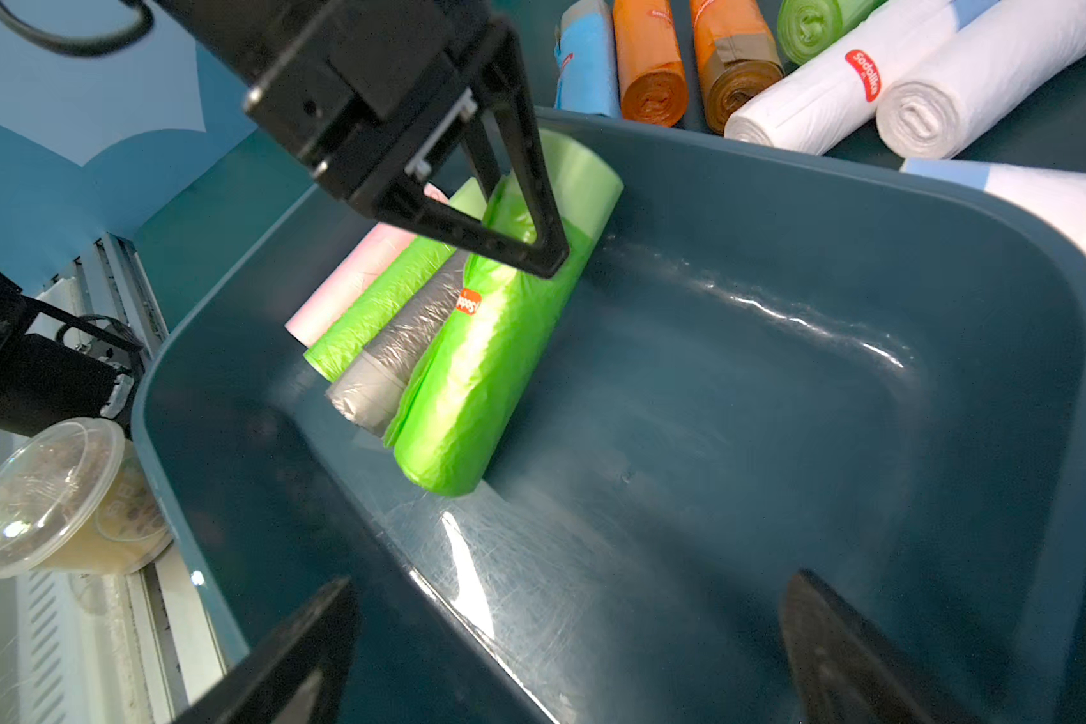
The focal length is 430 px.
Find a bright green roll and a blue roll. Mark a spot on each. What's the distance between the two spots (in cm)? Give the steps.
Bright green roll: at (481, 358), depth ≈ 17.2 cm
Blue roll: at (588, 91), depth ≈ 29.9 cm
Offset in the image plane ≈ 18.3 cm
Depth offset = 29.9 - 17.2 = 12.7 cm
Distance = √(offset in the image plane² + depth offset²) = √(18.3² + 12.7²) = 22.3 cm
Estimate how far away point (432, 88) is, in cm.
11.3
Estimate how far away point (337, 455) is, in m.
0.258
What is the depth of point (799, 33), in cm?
28.4
